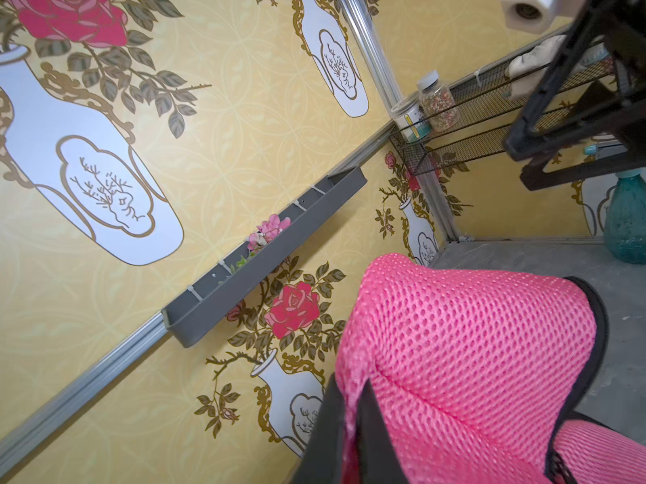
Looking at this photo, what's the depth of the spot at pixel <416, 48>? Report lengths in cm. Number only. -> 65.8
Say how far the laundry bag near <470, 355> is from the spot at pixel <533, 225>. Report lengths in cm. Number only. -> 80.1
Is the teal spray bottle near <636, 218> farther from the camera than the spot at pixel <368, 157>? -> no
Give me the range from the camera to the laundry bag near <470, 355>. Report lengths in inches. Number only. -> 4.1
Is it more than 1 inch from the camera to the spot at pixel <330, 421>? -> yes
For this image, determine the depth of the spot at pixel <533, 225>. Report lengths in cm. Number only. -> 70.4
